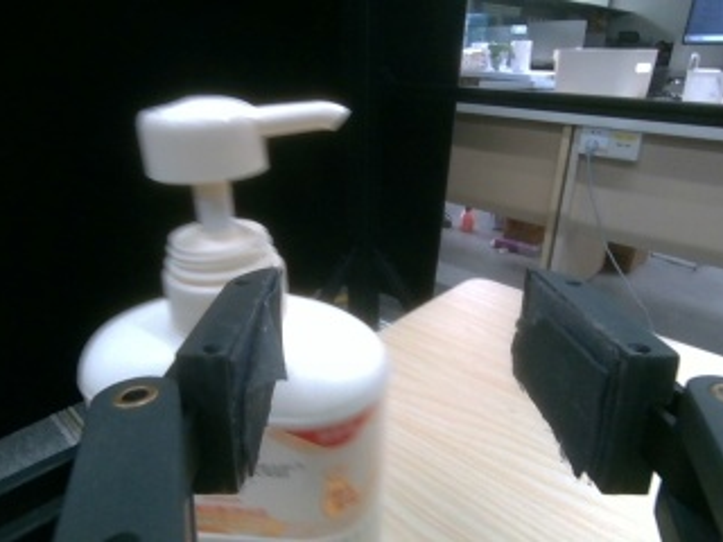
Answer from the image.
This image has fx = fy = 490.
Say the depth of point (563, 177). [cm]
~160.8 centimeters

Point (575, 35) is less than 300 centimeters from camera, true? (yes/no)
No

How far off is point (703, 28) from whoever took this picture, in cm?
~366.9 centimeters

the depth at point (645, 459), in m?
~0.072 meters

